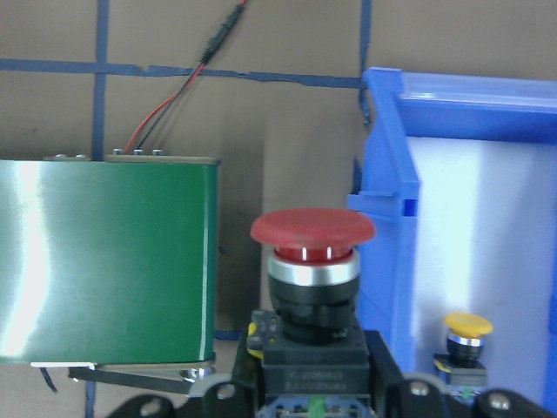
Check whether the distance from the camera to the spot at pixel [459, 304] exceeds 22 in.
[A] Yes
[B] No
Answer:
[B]
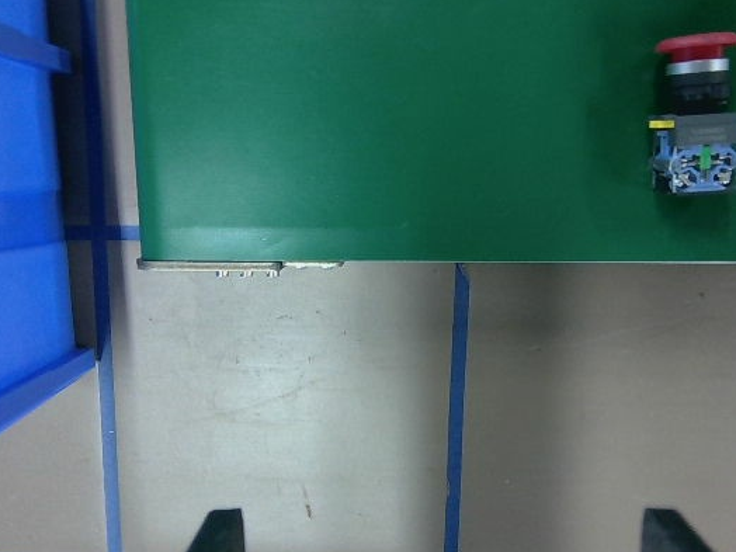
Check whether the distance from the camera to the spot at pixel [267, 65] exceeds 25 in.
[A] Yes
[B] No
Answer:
[B]
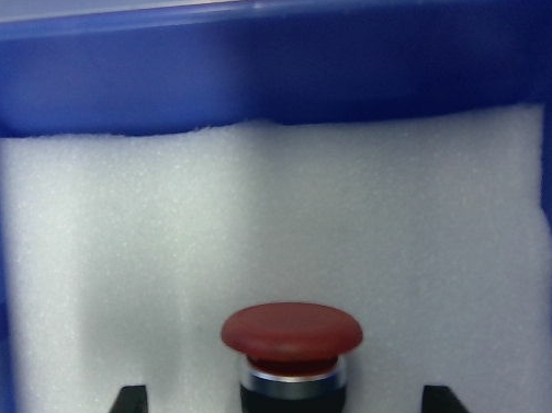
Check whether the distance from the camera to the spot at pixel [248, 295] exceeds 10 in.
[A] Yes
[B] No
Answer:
[B]
